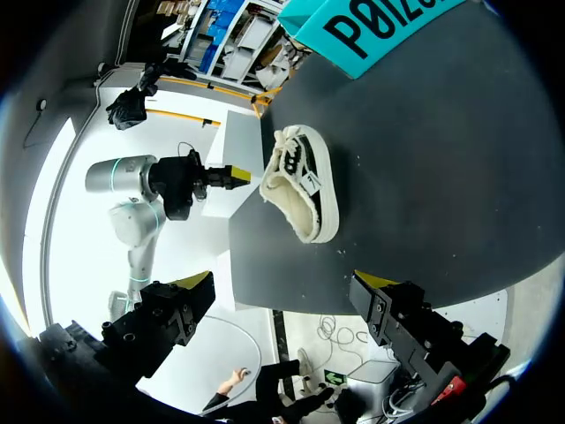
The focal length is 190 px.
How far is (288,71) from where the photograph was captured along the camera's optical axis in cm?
188.6

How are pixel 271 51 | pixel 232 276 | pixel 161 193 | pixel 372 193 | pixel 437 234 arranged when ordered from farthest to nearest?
1. pixel 271 51
2. pixel 232 276
3. pixel 161 193
4. pixel 372 193
5. pixel 437 234

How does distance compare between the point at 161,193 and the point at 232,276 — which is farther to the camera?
the point at 232,276

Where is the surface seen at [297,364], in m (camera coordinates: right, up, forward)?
(0.130, -1.402, 1.257)

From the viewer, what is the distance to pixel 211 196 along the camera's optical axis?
2.070 ft

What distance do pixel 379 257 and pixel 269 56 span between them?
2614 millimetres

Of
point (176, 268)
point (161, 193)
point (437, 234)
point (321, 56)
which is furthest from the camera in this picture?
point (176, 268)

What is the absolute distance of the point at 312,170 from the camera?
1.050 ft

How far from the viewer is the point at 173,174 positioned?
270 mm

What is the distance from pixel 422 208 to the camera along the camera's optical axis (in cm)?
18.9

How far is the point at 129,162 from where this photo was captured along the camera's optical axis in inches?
9.95

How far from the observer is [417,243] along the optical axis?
190 mm

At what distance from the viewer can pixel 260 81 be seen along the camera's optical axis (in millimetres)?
2125

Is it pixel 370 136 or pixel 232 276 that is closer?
pixel 370 136

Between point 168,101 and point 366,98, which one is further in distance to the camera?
point 168,101

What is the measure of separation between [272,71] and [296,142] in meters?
2.33

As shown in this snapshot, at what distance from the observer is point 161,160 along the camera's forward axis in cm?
28.1

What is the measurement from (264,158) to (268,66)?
2117 millimetres

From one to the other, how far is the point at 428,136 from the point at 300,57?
170.5 centimetres

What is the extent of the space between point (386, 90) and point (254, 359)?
2.08 m

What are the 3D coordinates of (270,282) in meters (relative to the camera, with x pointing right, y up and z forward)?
(-0.036, -0.198, 0.484)

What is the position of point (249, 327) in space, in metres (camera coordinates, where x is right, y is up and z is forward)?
(-0.326, -1.119, 1.504)

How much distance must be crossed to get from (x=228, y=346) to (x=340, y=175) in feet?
5.81
